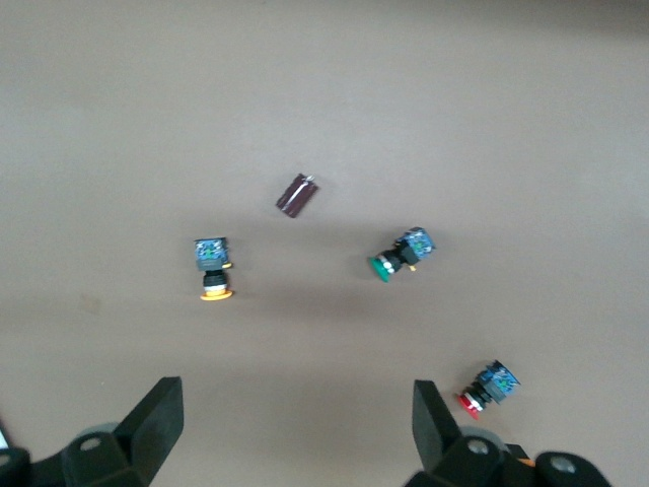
If I'm looking through this camera, how far away is the red-capped button @ (x=485, y=390), in cm? Roughly is fine. Tell me briefly.
Answer:
Approximately 52 cm.
how far pixel (x=119, y=236) from the red-capped button @ (x=485, y=390)
Use cm. Roughly is fine. Tell me briefly.
Answer:
Estimated: 53 cm.
In this image, is pixel (x=404, y=136) over 31 cm away from the camera?
Answer:
yes
Estimate depth: pixel (x=271, y=117). Use cm. Roughly is fine. Tell me briefly.
Answer:
About 49 cm from the camera.
From where this photo was taken, how far away is pixel (x=441, y=176), in cm? Roughly is fine. Tell me briefly.
Answer:
It's roughly 50 cm from the lens.
What is the Euclidean distance between pixel (x=265, y=353) and pixel (x=493, y=119), in cm? Roughly is fine. Tell me briefly.
Answer:
They're about 43 cm apart.
